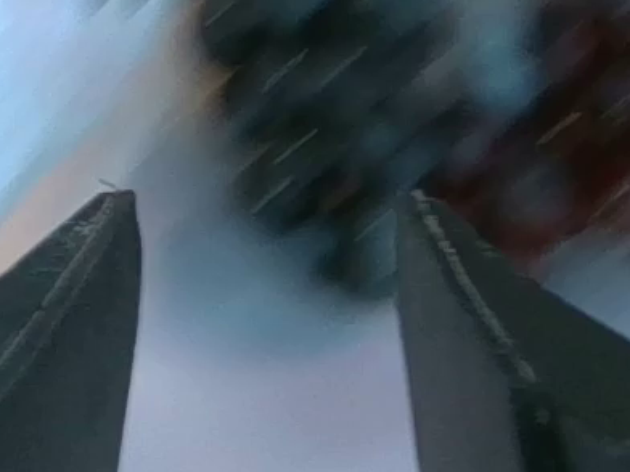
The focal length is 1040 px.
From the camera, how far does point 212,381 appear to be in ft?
0.952

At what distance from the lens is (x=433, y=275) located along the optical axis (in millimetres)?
116

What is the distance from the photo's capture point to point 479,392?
0.092 metres

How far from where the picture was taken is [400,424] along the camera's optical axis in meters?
0.313

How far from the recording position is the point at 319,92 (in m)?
0.224

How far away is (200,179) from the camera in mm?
258

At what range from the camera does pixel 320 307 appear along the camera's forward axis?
282 millimetres

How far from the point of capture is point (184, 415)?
0.296m

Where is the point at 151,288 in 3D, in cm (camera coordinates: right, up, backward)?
(-4.3, -1.3, -27.2)

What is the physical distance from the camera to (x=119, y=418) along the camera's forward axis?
0.442 ft
